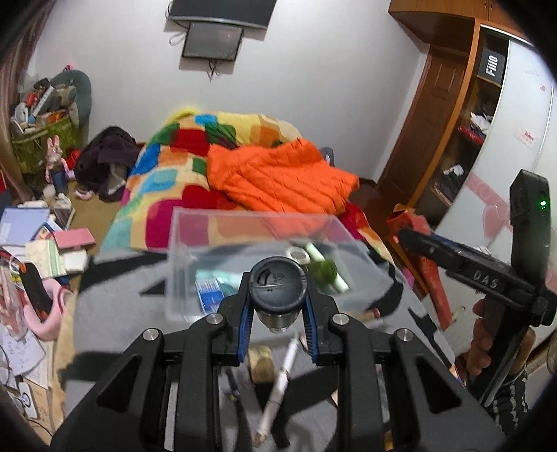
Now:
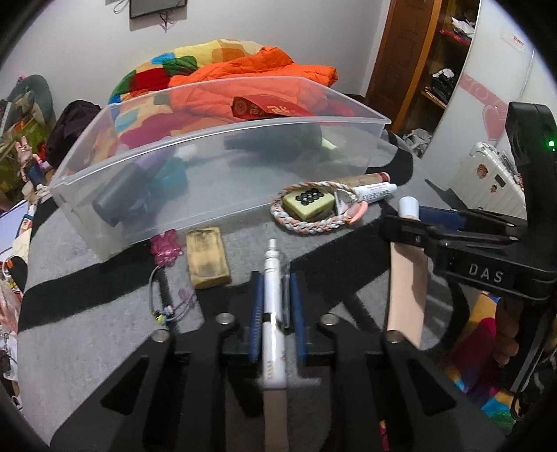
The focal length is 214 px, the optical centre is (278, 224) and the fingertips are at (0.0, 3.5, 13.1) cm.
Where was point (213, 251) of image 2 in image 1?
[267, 364]
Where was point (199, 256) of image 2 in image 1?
[258, 366]
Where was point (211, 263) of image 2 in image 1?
[266, 371]
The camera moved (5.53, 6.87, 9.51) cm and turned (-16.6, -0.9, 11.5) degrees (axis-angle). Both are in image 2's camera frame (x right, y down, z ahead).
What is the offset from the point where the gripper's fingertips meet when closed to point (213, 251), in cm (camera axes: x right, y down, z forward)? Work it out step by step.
Same point in image 1: (267, 364)
Lens distortion: too large to triangulate
Estimated depth ~ 12.8 cm
Right of the camera ~ -4.1 cm
Down from the camera ~ 1.7 cm
Offset = (right, down, depth) - fingertips = (-4.1, 1.7, 12.8) - (0.0, 3.5, 13.1) = (-4.1, -1.8, -0.3) cm
Between the fingers? maybe
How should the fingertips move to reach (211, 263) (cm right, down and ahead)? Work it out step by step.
Same point in image 1: (266, 371)
Lens distortion: large, but it has little effect on this depth
With the camera's turn undone = (266, 371) rotated by (16.6, 0.9, -11.5) degrees = (291, 293)
Disparity in x = 291 - 211 = 80 px
Pixels from centre = 291 - 278 = 13 px
Depth = (focal length * move right - pixels from centre * move ahead) / disparity = (214 * 5.53 - 13 * 9.51) / 80 = (1183.42 - 123.63) / 80 = 1059.79 / 80 = 13.2 cm
Right of the camera ~ -4.3 cm
Down from the camera ~ 2.5 cm
Offset = (right, down, depth) - fingertips = (-4.3, 2.5, 13.2) - (0.0, 3.5, 13.1) = (-4.3, -1.0, 0.1) cm
Between the fingers? maybe
